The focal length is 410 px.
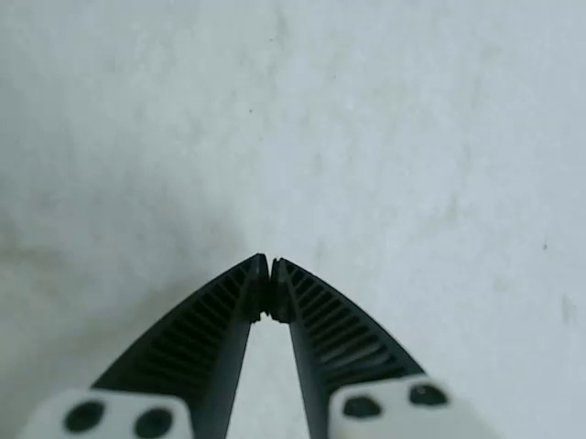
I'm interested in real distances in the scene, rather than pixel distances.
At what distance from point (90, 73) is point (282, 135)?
0.070 m

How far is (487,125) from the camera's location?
8.02 inches

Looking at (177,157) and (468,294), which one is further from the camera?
(468,294)

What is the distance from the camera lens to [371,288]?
0.183 meters

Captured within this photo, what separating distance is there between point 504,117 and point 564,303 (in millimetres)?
111

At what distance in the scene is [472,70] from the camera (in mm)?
198

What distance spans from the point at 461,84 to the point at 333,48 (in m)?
0.068

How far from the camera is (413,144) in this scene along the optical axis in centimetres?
18.7

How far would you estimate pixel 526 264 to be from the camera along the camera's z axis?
221 millimetres

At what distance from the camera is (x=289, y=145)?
165 mm

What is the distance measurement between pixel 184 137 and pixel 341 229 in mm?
73

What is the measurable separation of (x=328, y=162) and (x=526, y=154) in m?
0.114

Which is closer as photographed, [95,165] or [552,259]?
[95,165]

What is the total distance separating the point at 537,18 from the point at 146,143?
0.204 meters

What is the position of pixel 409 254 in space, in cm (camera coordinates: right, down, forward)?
(5.0, 1.6, 19.0)

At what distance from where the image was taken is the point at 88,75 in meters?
0.137

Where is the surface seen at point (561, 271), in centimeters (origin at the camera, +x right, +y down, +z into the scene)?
(14.5, 2.9, 23.1)

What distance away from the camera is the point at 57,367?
136 millimetres

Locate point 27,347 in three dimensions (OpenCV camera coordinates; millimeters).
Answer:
(-88, 41, 133)

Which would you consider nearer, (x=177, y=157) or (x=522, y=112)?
(x=177, y=157)

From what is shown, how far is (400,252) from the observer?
7.41 inches
